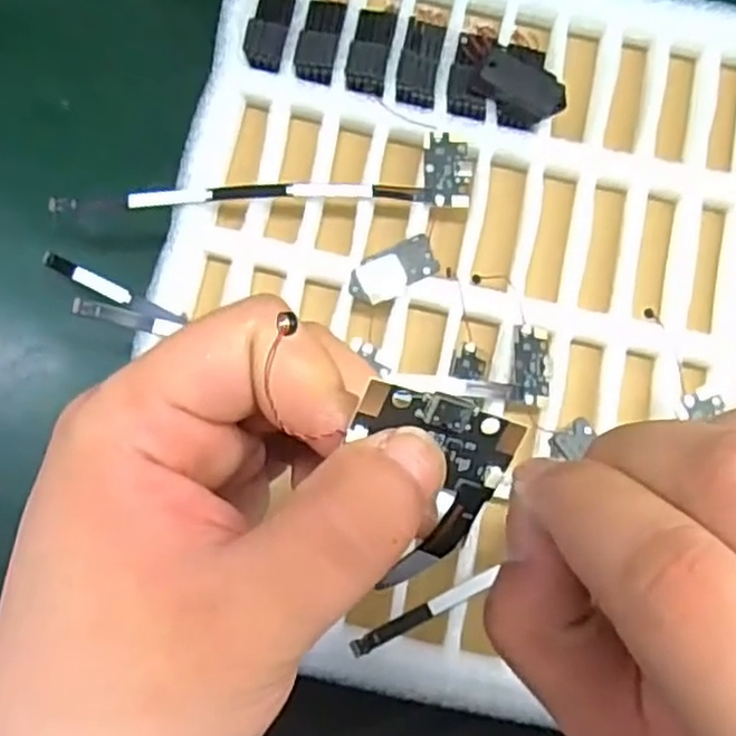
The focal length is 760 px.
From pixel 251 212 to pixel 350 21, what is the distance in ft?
0.35

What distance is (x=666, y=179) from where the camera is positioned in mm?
361

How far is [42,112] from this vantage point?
41.5 cm

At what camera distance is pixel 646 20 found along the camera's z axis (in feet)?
1.22

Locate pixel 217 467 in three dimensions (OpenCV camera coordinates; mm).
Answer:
(-33, 22, 168)

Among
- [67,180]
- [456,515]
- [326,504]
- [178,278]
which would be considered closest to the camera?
[326,504]

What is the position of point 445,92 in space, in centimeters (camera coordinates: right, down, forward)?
(3.6, -13.0, 35.9)

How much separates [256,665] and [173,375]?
0.06 metres

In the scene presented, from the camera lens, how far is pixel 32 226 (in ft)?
1.33

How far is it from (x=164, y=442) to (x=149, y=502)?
12mm

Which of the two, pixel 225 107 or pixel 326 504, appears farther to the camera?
pixel 225 107

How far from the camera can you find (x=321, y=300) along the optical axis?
0.36m

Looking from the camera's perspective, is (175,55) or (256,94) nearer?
(256,94)

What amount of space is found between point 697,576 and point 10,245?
15.11 inches

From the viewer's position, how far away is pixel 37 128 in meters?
0.41

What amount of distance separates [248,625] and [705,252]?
0.31m

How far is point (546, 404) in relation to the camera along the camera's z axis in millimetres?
339

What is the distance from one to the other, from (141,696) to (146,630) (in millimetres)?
11

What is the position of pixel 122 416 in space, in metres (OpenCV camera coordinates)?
(-0.050, 0.010, 0.156)

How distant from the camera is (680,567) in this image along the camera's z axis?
0.12 metres

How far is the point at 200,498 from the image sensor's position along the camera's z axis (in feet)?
0.52

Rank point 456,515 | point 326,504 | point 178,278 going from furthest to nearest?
point 178,278
point 456,515
point 326,504

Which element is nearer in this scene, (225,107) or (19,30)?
(225,107)
